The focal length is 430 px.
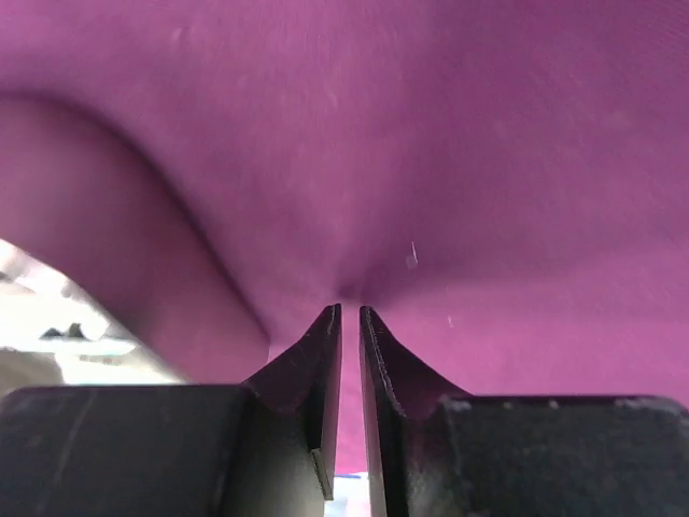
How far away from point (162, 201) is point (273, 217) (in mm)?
31

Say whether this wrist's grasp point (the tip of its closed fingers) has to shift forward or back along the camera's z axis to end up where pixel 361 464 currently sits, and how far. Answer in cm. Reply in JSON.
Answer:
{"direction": "forward", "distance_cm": 21.9}

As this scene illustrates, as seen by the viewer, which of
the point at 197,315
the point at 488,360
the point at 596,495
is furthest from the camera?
the point at 488,360

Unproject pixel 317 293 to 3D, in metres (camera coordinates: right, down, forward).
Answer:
(-0.013, 0.010, 0.154)

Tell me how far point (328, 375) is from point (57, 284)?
59 millimetres

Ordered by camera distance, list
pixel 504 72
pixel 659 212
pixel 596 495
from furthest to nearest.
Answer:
pixel 659 212
pixel 504 72
pixel 596 495

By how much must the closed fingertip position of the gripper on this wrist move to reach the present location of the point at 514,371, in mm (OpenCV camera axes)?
(70, 27, 30)

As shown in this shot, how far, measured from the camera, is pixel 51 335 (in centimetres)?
17.5

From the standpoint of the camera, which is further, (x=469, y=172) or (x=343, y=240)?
(x=343, y=240)

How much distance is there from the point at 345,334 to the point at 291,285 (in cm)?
3.8

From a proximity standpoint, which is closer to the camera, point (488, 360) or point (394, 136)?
point (394, 136)

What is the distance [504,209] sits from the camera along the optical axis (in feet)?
0.351

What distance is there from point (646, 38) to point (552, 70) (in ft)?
0.048

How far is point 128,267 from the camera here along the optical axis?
0.312 ft

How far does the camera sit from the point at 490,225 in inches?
4.41

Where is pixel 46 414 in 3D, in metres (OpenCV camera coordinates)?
(-0.024, 0.012, 0.033)

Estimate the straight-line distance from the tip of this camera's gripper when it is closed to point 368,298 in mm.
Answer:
10

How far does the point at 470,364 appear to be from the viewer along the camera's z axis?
0.593ft

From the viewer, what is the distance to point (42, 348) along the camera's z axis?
18.5 centimetres

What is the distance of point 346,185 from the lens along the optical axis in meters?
0.110

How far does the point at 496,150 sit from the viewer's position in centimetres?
9.4

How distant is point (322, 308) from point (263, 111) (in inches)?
3.34

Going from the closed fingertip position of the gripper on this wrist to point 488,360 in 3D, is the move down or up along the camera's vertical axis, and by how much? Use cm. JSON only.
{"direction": "down", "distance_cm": 2.2}

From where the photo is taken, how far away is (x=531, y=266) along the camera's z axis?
12.2 centimetres

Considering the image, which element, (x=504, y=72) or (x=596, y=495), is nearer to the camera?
(x=596, y=495)

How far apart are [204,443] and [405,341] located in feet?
0.481

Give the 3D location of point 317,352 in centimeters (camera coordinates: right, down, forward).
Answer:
(-0.8, 2.1, 10.0)
